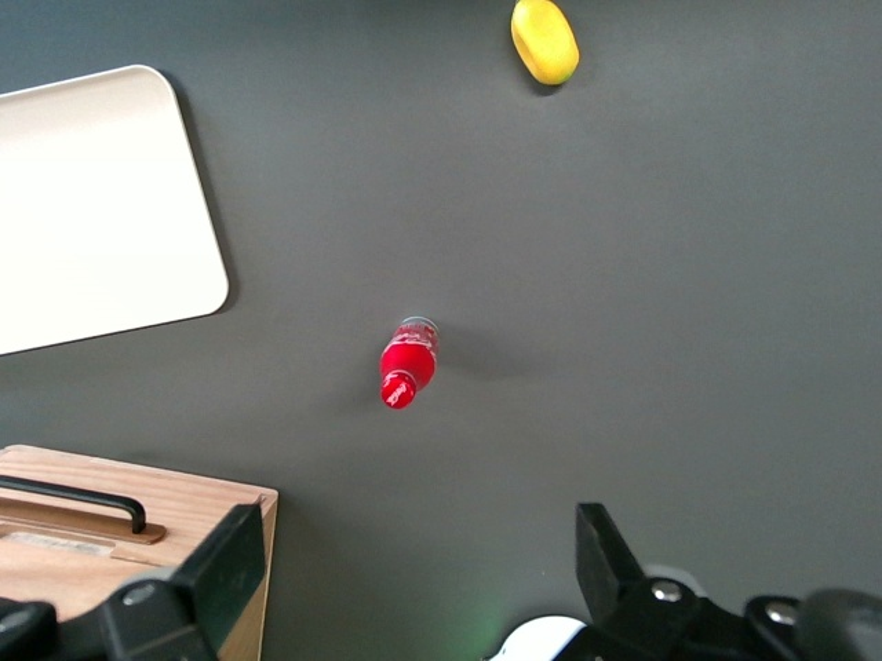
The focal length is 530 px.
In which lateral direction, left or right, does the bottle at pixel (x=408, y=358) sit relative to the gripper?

Left for the bottle at pixel (x=408, y=358).

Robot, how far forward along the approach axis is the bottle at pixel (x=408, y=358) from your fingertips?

It's 32.0 centimetres.

